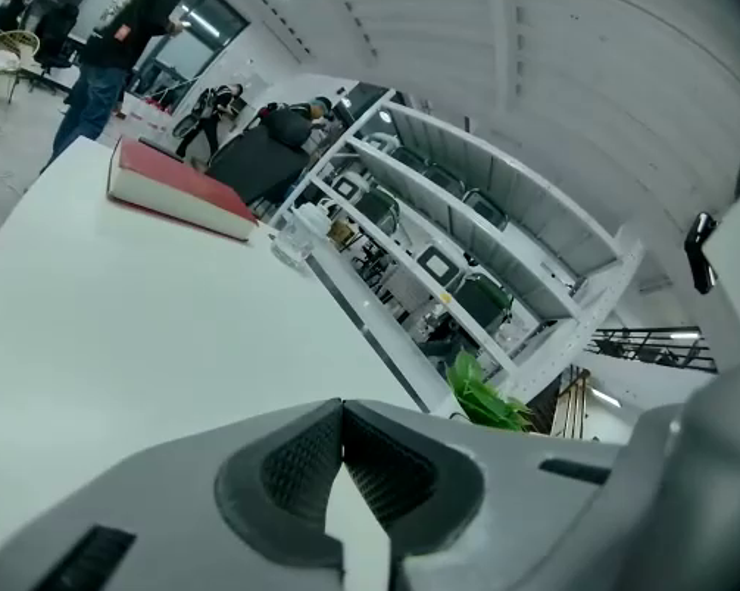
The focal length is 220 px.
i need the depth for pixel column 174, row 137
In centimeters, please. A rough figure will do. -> 192
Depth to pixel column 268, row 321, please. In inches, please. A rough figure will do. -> 11
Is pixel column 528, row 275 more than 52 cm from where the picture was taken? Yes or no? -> Yes.
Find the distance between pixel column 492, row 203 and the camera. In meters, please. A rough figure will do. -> 1.19
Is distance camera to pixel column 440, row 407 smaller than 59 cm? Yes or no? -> No.
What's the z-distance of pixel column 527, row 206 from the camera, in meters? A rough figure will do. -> 1.27
